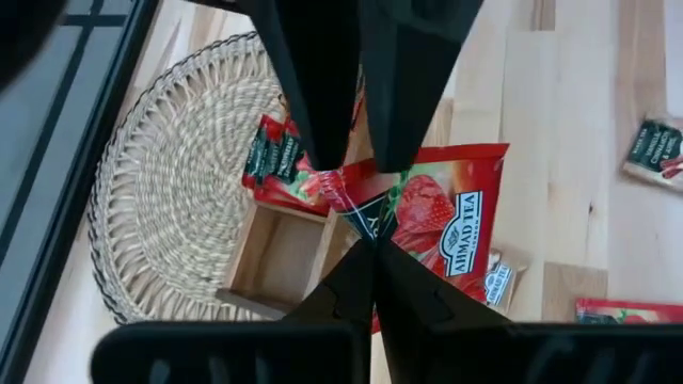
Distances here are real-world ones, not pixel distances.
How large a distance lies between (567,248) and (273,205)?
0.246m

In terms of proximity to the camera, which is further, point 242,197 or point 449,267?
point 242,197

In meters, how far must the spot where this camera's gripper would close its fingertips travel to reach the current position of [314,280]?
0.168

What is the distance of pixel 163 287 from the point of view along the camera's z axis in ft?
1.156

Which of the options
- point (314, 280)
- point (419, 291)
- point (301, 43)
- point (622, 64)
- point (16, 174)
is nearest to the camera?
point (419, 291)

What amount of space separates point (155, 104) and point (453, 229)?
1.363ft

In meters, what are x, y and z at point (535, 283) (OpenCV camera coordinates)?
(0.158, 0.072, 0.282)

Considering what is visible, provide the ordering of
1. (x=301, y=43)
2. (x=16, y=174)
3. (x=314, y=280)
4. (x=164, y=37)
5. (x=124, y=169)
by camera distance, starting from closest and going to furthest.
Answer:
(x=301, y=43)
(x=314, y=280)
(x=124, y=169)
(x=164, y=37)
(x=16, y=174)

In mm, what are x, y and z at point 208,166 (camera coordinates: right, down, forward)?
(-146, -31, 374)

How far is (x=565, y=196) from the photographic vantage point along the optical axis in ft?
0.965

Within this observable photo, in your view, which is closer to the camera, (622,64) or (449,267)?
(449,267)

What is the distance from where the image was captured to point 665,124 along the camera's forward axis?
0.288 metres

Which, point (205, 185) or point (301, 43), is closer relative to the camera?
point (301, 43)

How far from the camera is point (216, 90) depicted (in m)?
0.401

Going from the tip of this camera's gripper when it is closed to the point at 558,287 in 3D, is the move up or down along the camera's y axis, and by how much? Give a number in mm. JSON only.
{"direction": "down", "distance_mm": 56}

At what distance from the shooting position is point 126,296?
0.355m

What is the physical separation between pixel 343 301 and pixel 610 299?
0.297m

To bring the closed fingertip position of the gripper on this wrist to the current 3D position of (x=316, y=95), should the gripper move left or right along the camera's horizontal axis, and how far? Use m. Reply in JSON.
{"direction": "left", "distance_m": 0.018}

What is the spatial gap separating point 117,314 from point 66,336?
0.227 ft

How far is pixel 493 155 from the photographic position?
0.117 metres

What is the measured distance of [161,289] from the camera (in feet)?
1.156

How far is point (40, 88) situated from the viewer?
1.664 m

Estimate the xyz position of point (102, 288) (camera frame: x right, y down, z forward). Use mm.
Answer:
(-256, 99, 365)

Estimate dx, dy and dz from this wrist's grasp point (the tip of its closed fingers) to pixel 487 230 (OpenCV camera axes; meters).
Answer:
(0.041, -0.006, 0.014)

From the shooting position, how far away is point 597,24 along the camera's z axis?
326mm

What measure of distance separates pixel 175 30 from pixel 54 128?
1.586 meters

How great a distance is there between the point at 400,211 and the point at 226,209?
0.918 ft
